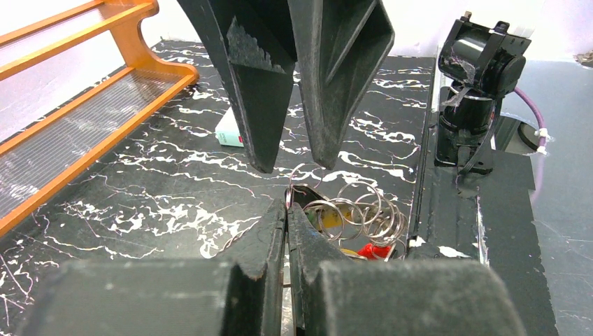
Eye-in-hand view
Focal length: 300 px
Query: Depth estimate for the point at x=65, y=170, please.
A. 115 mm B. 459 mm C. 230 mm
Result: B
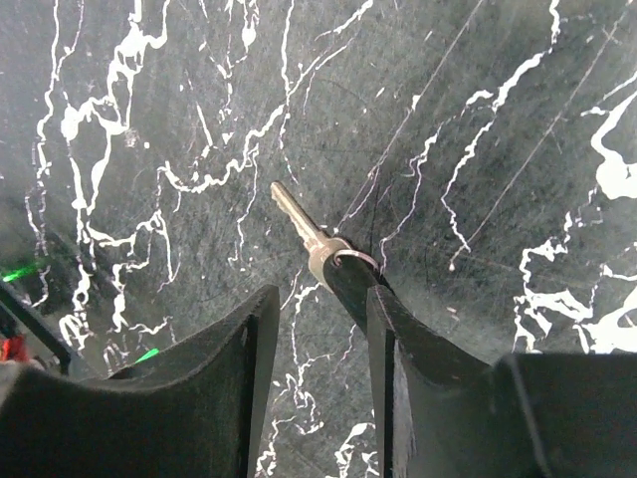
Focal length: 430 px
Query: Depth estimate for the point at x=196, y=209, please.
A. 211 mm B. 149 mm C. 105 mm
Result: A
